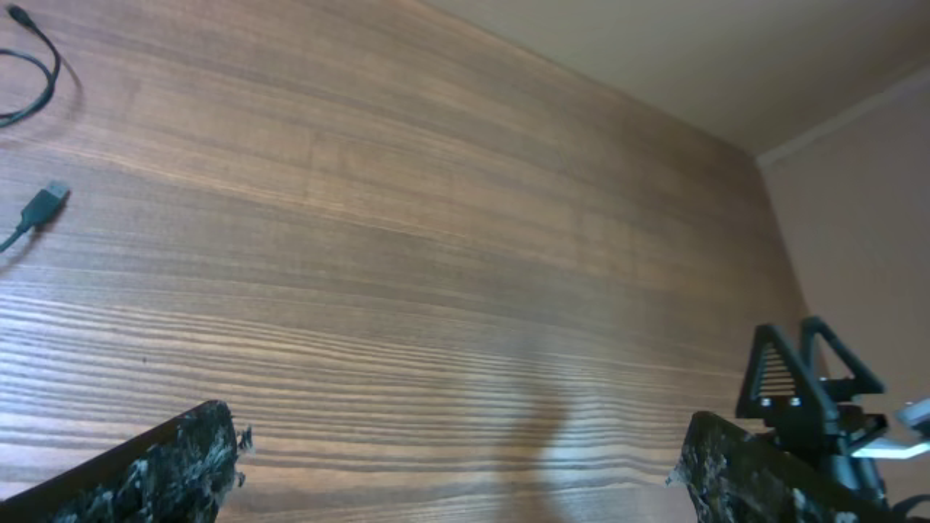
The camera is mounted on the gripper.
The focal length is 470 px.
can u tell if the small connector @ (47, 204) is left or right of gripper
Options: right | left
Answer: left
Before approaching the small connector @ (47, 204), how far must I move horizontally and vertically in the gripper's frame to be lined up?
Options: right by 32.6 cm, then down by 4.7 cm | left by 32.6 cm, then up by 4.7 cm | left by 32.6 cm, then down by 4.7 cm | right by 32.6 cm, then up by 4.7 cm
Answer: left by 32.6 cm, then down by 4.7 cm
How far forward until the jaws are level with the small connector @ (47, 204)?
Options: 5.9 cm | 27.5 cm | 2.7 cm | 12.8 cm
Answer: 27.5 cm
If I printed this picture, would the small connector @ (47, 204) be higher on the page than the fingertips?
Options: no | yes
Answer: yes
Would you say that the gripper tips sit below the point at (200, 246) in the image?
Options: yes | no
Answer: yes
